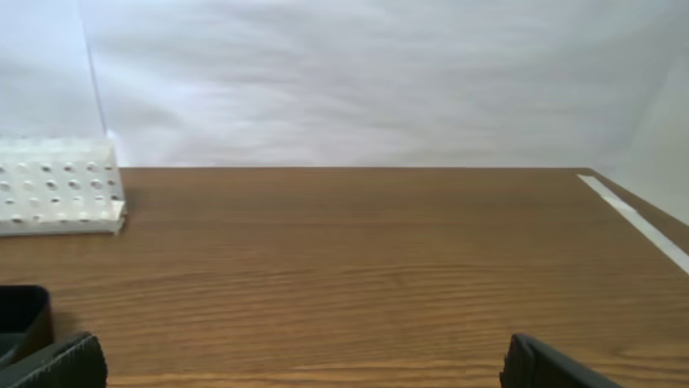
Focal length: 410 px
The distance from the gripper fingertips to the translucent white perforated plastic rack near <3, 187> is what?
Approximately 443 mm.
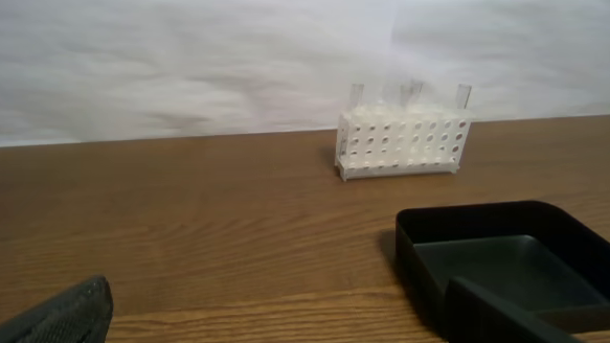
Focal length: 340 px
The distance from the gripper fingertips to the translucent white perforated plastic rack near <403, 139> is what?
Approximately 420 mm.
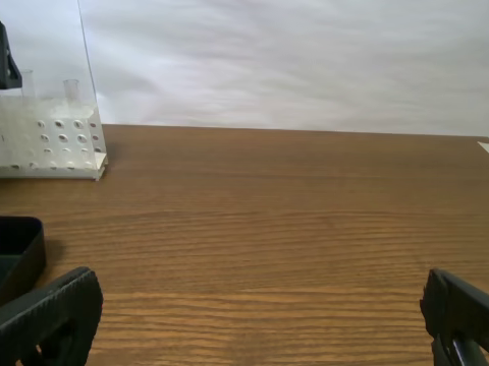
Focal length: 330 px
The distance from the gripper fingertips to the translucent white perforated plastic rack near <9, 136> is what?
Approximately 445 mm.
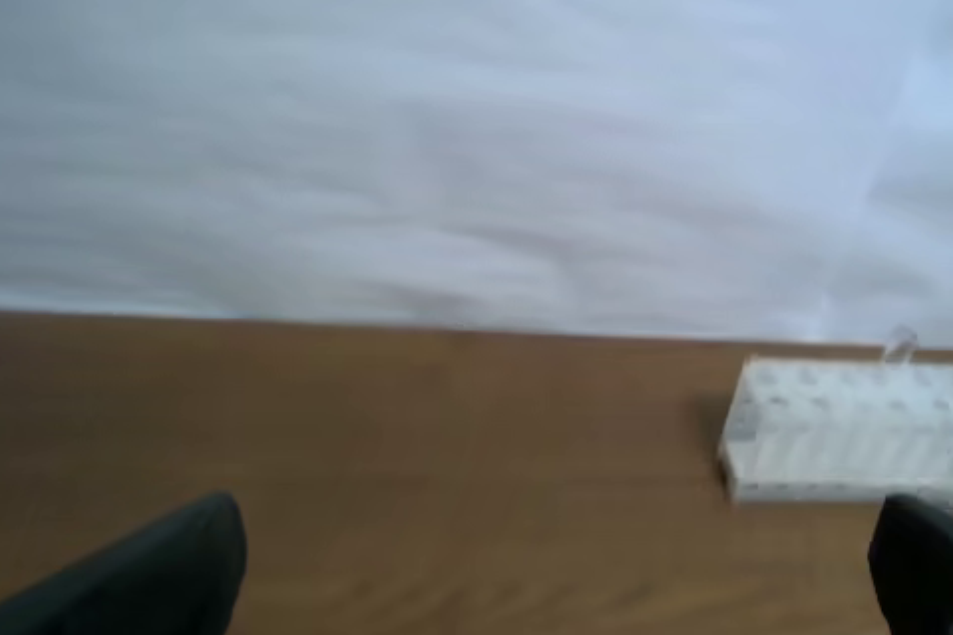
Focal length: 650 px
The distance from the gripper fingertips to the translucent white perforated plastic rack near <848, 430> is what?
Approximately 400 mm.
